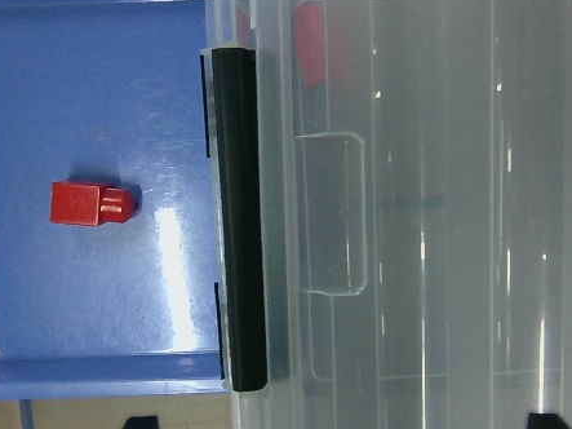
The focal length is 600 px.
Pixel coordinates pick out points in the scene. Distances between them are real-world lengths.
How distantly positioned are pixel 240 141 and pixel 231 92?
25 millimetres

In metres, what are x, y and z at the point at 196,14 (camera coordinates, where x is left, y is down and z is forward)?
(0.070, -0.156, 0.467)

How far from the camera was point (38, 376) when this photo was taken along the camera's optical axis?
0.487m

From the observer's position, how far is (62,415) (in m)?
0.508

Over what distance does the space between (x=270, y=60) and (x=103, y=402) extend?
339 millimetres

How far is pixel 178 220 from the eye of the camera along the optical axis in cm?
48.6

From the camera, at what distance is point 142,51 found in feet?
1.547

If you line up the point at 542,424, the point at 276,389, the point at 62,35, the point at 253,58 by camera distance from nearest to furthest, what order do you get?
the point at 542,424, the point at 253,58, the point at 276,389, the point at 62,35

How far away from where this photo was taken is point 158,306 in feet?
1.622

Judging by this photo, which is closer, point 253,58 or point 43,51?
point 253,58

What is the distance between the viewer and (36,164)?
48.4cm

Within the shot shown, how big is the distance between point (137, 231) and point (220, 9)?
0.774 ft

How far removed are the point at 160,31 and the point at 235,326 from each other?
0.867 feet

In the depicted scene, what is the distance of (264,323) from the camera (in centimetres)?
31.8

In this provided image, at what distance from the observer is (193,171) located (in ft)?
1.578

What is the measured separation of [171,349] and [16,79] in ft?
0.819

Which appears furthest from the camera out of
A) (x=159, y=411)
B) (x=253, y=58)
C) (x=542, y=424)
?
(x=159, y=411)

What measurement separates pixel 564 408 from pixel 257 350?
0.592 ft

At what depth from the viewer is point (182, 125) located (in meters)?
0.477

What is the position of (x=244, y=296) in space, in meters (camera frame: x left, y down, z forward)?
(0.021, 0.043, 0.314)

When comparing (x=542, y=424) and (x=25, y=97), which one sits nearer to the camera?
(x=542, y=424)

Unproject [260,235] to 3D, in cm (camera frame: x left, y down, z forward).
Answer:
(1.3, 1.1, 31.3)

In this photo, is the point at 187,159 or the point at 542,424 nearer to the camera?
the point at 542,424
